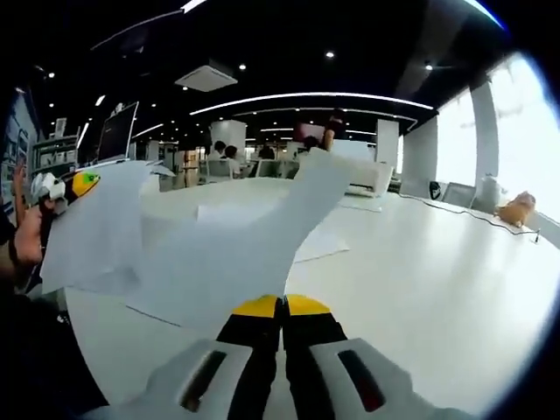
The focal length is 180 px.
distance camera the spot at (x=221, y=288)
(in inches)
5.9in
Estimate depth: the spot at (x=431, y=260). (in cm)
19.4cm
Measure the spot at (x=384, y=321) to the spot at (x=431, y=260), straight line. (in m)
0.163m
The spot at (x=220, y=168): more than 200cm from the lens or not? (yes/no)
yes
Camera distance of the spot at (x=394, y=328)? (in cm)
10.0cm
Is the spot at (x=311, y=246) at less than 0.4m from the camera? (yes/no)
yes
